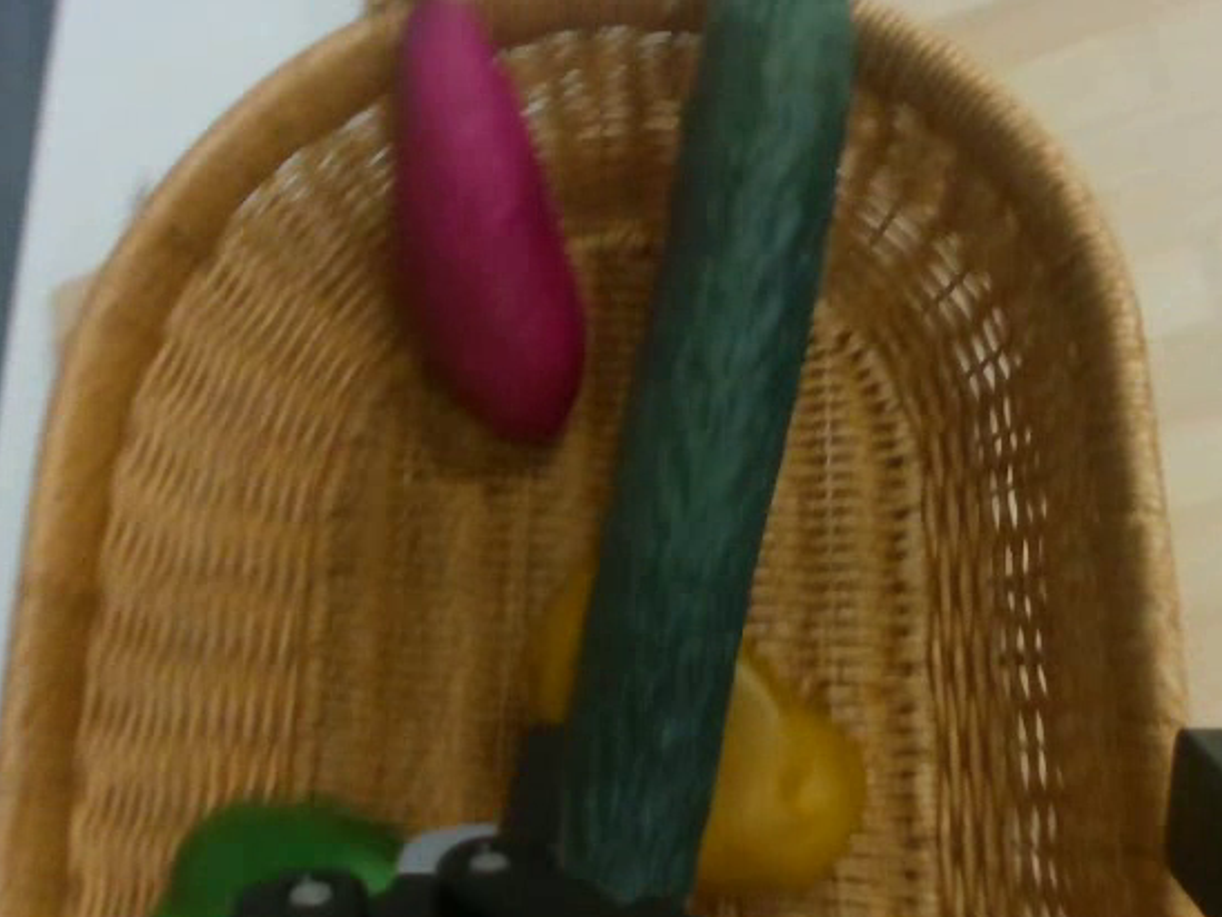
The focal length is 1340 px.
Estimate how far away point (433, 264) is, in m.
0.353
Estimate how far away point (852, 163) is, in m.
0.365
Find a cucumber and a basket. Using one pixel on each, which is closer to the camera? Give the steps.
Cucumber: pixel (765, 114), depth: about 29.8 cm
Basket: pixel (291, 576), depth: about 38.7 cm
Depths: 29.8 < 38.7
Closer: cucumber
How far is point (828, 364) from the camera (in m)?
0.383
